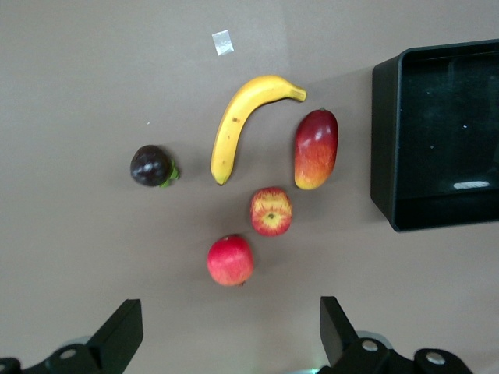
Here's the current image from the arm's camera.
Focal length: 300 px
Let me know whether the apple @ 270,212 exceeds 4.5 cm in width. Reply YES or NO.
YES.
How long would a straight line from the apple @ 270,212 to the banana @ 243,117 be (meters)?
0.144 m.
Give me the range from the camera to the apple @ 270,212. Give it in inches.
17.8 in.
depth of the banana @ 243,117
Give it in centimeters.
43.3 cm.
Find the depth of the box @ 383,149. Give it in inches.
17.3 in.
